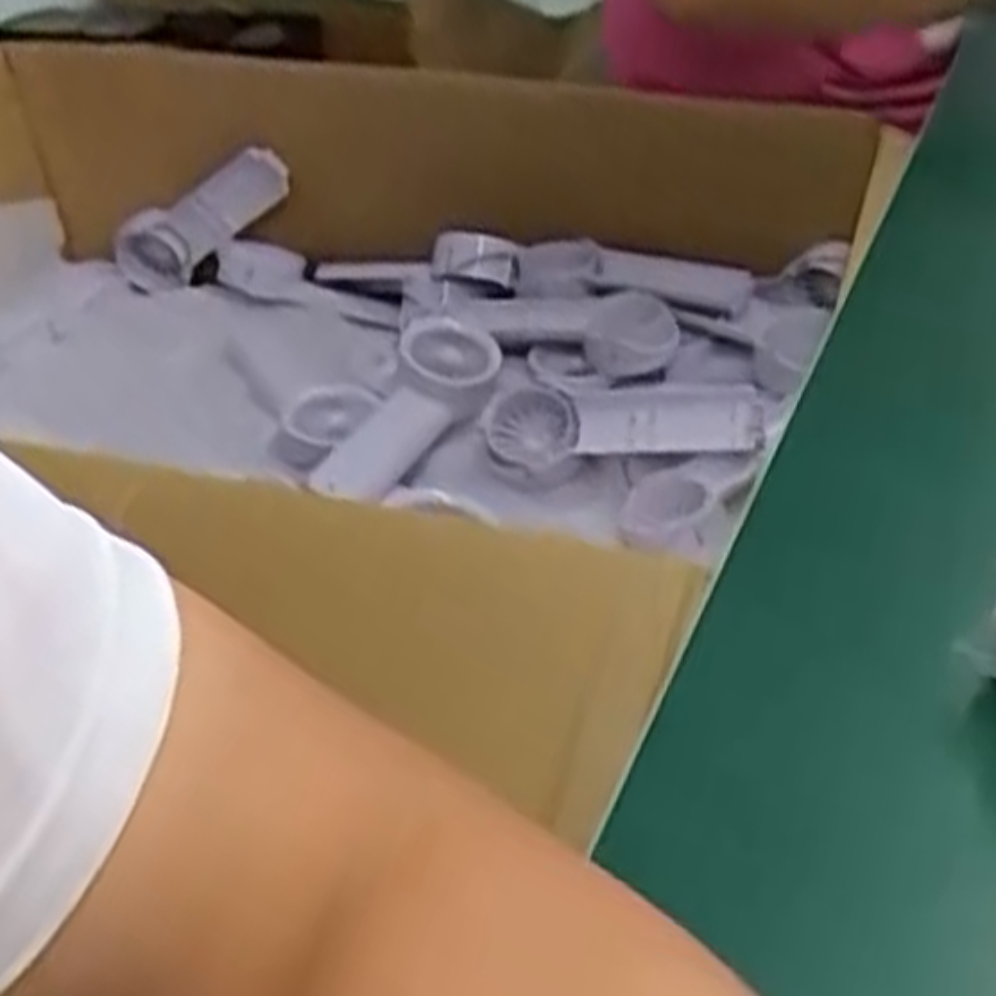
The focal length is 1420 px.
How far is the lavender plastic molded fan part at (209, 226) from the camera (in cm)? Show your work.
Endpoints: (126, 279), (275, 152)
Physical span ≈ 14.5 cm
Span in pixels = sqrt((275 - 126)^2 + (279 - 152)^2) = 196 px
Depth = focal length * physical span / span in pixels = 1420 * 14.5 / 196 = 105.1 cm
